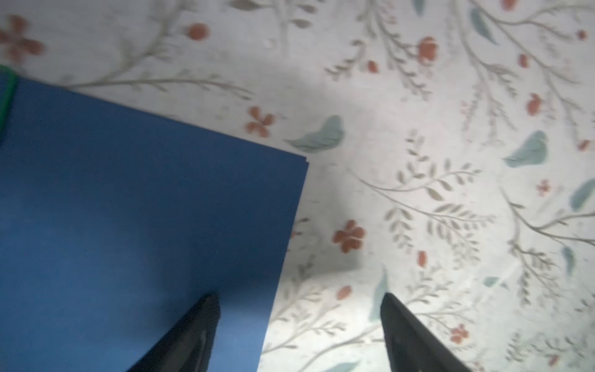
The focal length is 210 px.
<question>I'm trying to aim at the blue sheet located at x=147, y=208 — tell me the sideways and up/down shift. Give it in cm.</question>
<answer>Left by 6.1 centimeters, up by 4.2 centimeters</answer>
<question>How far is it, along the gripper's heading, from the fingertips to the blue sheet located at x=147, y=208? Give it in cm.</question>
<answer>1.0 centimeters</answer>
